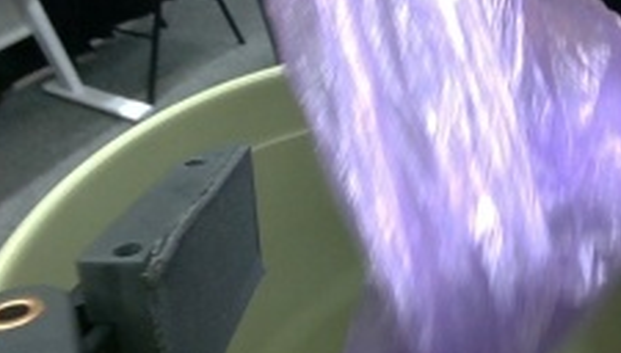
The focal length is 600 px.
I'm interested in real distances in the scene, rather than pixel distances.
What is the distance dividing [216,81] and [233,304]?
6.560 ft

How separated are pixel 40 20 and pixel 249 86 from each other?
1.926m

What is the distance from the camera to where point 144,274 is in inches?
2.85

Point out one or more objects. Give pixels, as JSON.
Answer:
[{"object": "bag", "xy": [451, 202]}]

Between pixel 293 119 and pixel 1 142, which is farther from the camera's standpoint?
pixel 1 142

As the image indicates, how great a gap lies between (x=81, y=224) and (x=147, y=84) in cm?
195.7

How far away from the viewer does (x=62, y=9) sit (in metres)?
2.227

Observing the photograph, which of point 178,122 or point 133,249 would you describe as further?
point 178,122

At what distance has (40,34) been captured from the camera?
198.7 cm

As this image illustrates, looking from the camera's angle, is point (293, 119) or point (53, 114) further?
point (53, 114)

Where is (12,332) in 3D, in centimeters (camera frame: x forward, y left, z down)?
(7.0, 3.1, 1.7)

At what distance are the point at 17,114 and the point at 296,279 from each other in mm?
2063

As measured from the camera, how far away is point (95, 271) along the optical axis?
7.3 centimetres

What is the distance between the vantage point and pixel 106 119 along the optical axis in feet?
6.544

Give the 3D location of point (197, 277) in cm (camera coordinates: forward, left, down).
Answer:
(8.4, 1.5, 1.4)

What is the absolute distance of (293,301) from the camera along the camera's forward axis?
0.299 m

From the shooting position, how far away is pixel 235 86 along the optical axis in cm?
25.8

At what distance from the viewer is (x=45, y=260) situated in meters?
0.210
